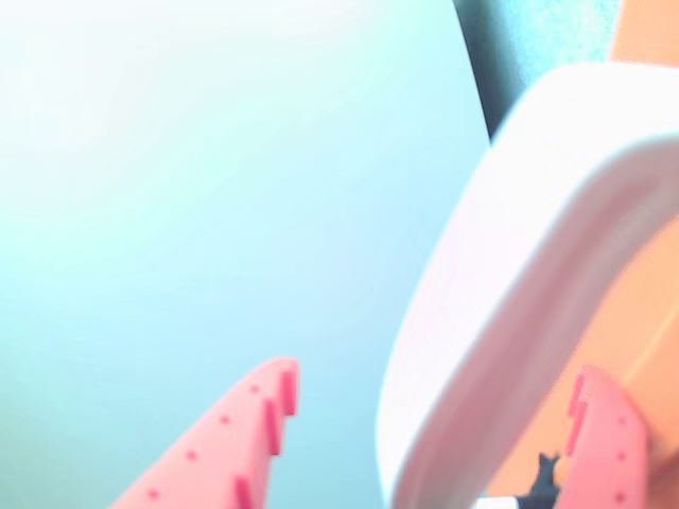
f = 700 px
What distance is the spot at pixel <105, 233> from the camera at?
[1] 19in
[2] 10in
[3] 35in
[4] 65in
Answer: 1
